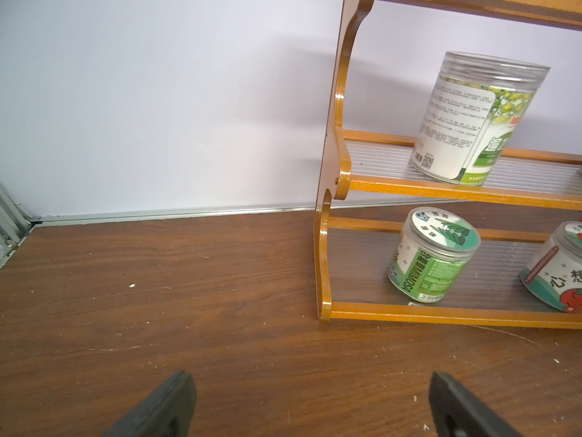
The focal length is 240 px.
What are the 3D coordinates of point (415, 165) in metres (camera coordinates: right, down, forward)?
(0.139, -0.053, 0.267)

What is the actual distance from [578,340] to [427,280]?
22.4 cm

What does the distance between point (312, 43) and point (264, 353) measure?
39.4 centimetres

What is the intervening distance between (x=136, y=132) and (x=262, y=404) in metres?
0.39

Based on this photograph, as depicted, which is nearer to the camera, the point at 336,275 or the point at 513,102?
the point at 513,102

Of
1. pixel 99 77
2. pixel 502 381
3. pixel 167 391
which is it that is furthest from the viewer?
pixel 99 77

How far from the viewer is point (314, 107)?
41.8 centimetres

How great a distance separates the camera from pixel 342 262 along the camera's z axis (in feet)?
1.17

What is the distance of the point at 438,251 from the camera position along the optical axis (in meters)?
0.26

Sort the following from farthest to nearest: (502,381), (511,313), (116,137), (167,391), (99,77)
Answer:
(116,137)
(99,77)
(511,313)
(502,381)
(167,391)

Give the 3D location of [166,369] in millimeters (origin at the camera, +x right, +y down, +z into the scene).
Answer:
(-126, 145, 252)

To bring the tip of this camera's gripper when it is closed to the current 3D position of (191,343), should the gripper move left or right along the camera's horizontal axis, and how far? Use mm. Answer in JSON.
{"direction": "left", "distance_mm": 116}

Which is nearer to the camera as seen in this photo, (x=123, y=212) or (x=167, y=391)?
(x=167, y=391)

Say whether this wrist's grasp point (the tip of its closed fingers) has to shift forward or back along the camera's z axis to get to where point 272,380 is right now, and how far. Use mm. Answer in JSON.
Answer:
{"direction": "forward", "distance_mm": 152}

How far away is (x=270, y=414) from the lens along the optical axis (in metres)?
0.22

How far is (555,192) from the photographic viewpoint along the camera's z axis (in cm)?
25.7

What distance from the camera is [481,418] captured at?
6.0 centimetres

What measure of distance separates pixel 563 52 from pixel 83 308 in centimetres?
84.3

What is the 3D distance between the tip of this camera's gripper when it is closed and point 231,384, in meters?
0.19

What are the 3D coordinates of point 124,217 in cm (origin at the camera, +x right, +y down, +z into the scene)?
(-28.7, 0.1, 45.0)

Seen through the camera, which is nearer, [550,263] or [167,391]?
[167,391]

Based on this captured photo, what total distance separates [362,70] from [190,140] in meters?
0.29

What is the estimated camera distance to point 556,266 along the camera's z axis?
29.1cm

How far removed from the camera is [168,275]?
0.35 metres

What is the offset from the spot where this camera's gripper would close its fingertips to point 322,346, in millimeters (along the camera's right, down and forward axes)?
(30, 81, 180)

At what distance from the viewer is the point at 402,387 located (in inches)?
9.41

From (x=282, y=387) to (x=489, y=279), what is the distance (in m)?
0.33
